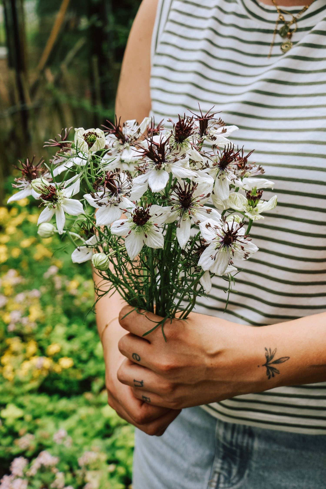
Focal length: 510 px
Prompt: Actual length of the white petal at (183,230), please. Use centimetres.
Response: 2.8

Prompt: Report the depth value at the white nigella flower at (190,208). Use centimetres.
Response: 41.8

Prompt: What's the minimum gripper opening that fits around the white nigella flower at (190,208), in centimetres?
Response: 5.4

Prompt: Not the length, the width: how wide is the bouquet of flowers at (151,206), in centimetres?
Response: 20.7

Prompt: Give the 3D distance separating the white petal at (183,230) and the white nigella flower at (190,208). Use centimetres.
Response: 1.9

